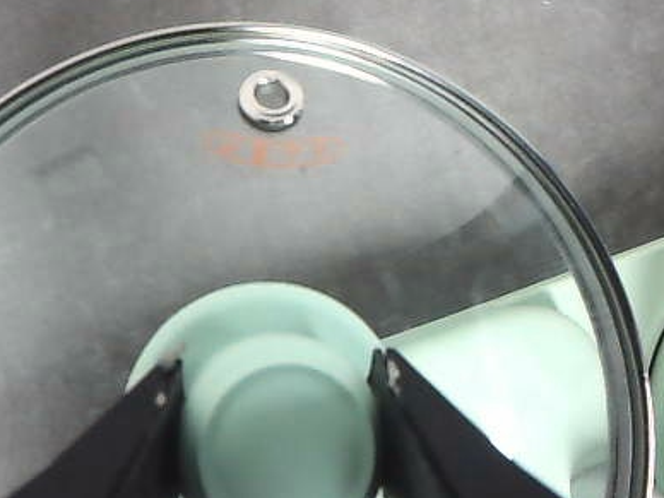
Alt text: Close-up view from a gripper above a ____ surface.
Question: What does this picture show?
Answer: Two dark gripper fingers are at a round mint green knob on a clear glass lid with a metal rim, above a grey surface with a pale green object at the right.

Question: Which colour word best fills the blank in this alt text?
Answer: Grey

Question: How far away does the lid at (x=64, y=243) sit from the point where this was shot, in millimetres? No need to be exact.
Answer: 345 millimetres, roughly.

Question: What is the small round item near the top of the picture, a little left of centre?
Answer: It is a silver metal ring around a vent hole.

